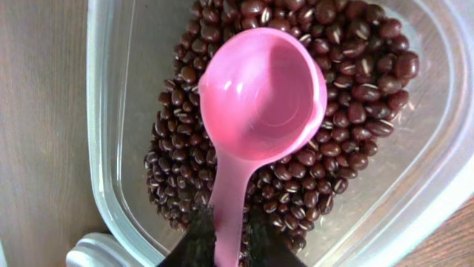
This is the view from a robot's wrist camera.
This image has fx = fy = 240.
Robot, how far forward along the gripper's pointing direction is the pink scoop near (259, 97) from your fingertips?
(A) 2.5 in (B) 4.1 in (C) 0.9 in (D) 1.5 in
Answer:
(C) 0.9 in
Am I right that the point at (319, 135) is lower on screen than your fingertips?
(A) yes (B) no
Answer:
(B) no
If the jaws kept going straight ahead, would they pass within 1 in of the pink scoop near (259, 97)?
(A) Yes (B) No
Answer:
(B) No
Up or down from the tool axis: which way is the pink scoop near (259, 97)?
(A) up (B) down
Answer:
(A) up
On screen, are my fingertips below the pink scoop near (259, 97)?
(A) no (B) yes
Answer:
(B) yes
